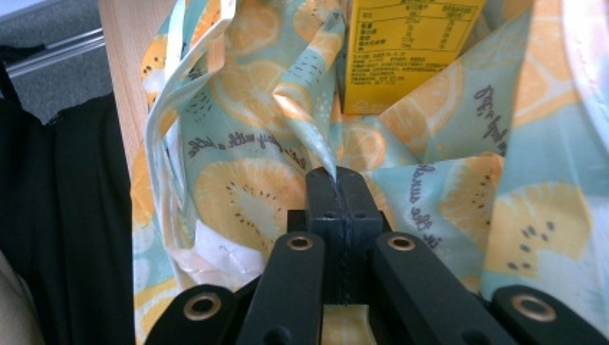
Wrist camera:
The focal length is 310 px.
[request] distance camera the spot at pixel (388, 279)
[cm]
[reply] 6.3 cm.
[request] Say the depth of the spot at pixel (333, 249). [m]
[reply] 0.081 m.
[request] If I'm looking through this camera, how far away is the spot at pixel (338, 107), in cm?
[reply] 15.7 cm.
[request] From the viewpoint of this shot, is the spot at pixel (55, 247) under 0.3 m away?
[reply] Yes.
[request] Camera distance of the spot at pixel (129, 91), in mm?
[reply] 176 mm.
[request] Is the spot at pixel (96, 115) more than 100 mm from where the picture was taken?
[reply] Yes.
